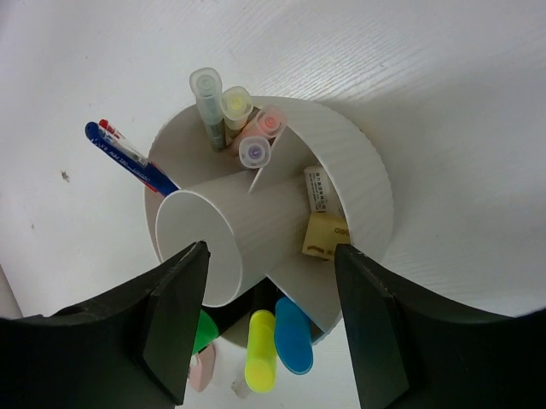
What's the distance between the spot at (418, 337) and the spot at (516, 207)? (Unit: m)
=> 0.166 m
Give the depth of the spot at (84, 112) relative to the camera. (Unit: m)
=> 0.415 m
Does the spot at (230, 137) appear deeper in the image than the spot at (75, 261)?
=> no
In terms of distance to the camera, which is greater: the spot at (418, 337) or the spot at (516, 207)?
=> the spot at (516, 207)
